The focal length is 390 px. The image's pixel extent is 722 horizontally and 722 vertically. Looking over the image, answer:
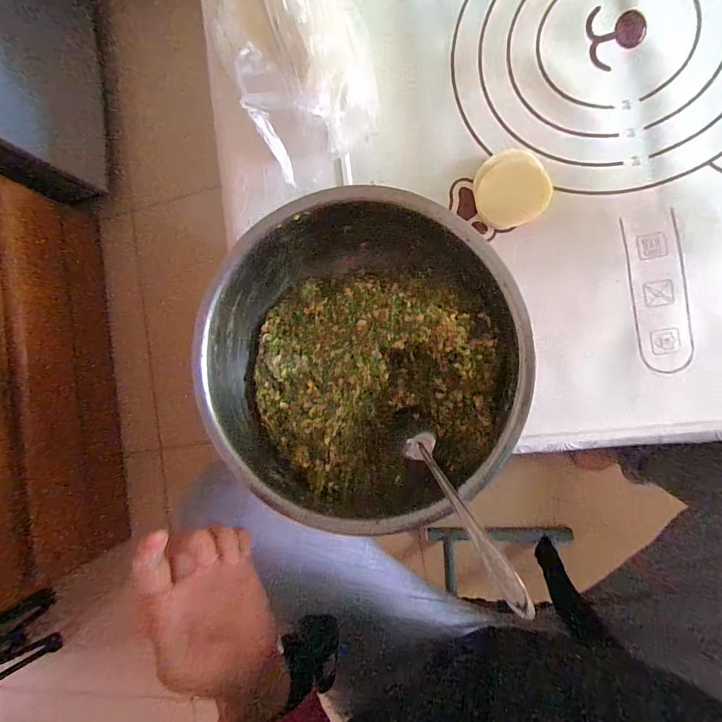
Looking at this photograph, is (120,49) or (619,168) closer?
(619,168)

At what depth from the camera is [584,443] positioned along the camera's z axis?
0.352m

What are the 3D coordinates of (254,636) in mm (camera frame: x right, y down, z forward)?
(-78, 201, 288)

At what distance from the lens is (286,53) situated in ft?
1.208

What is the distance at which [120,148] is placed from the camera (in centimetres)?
103.0

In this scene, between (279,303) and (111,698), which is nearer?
(279,303)

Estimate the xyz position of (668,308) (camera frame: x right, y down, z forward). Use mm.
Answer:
(256, -44, 328)

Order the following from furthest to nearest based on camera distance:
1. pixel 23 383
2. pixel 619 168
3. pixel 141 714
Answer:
pixel 141 714, pixel 23 383, pixel 619 168

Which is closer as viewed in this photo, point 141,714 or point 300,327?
point 300,327

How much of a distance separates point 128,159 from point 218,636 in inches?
46.53

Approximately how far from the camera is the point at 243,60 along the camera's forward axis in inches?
14.24

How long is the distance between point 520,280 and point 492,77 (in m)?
0.191

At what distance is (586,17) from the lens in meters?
0.346

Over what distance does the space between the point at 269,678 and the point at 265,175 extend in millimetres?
484

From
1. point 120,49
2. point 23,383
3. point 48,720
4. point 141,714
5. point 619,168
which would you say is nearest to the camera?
point 619,168

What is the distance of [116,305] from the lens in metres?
1.028

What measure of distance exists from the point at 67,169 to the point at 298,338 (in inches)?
39.01

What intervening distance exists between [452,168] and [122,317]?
35.89 inches

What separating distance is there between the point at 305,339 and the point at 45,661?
1.650m

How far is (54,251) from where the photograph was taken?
2.891 feet

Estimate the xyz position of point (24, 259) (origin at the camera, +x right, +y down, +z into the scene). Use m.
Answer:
(-0.698, -0.210, 0.818)

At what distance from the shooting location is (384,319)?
1.062 ft

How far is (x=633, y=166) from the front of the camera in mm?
336
